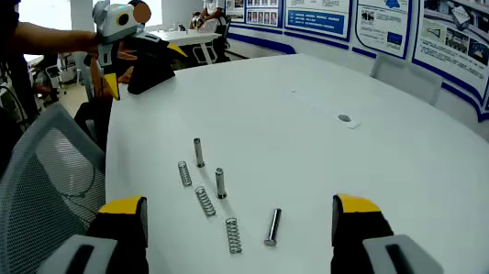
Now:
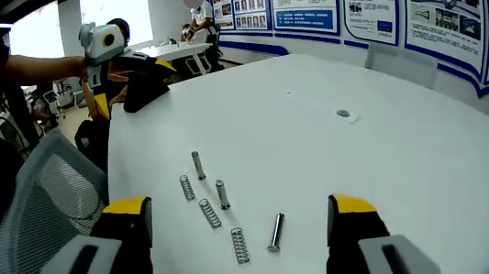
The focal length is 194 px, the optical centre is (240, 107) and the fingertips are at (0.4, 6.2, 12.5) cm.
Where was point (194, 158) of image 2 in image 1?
[196, 144]
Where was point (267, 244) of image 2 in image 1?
[264, 237]
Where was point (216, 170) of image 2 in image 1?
[214, 159]
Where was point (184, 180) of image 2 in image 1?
[183, 166]
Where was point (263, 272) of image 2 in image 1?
[257, 265]
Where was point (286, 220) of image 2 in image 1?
[283, 215]
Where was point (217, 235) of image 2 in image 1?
[211, 224]
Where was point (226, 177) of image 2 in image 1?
[224, 167]
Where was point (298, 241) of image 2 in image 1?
[295, 237]
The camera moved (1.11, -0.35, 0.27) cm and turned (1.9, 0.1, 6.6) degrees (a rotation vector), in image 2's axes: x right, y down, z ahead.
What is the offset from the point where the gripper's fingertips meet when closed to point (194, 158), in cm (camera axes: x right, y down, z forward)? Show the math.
Same point in image 1: (196, 144)
Lens distortion: small
With the camera's turn undone = (196, 144) rotated by (-1.9, -0.1, -6.6) degrees = (200, 156)
Parallax in x = 200 - 194 = 6 px, too small to triangulate
Estimated depth ≈ 31.1 cm
Right of the camera ≈ -7.6 cm
Down from the camera ≈ 8.4 cm
From the fingertips = (right, down, depth) - fingertips = (-7.6, 8.4, 31.1) - (0.4, 6.2, 12.5) = (-8.0, 2.2, 18.6) cm
Between the fingers? no
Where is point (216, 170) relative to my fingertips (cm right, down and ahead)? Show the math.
Same point in image 1: (214, 159)
Lens distortion: small
With the camera's turn undone = (214, 159) rotated by (-1.9, -0.1, -6.6) degrees = (220, 169)
Parallax in x = 220 - 216 = 4 px, too small to triangulate
Estimated depth ≈ 35.1 cm
Right of the camera ≈ -4.4 cm
Down from the camera ≈ 11.9 cm
From the fingertips = (right, down, depth) - fingertips = (-4.4, 11.9, 35.1) - (0.4, 6.2, 12.5) = (-4.8, 5.7, 22.6) cm
Between the fingers? no
